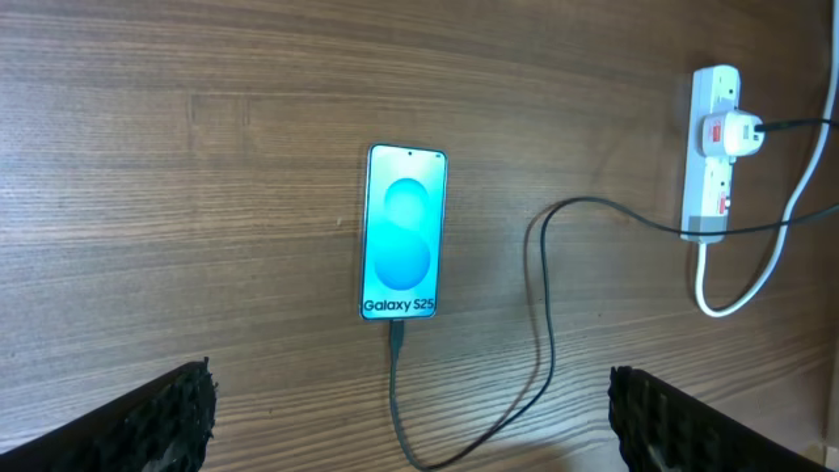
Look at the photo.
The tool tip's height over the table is twenty-six centimetres.
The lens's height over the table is thirty-four centimetres.
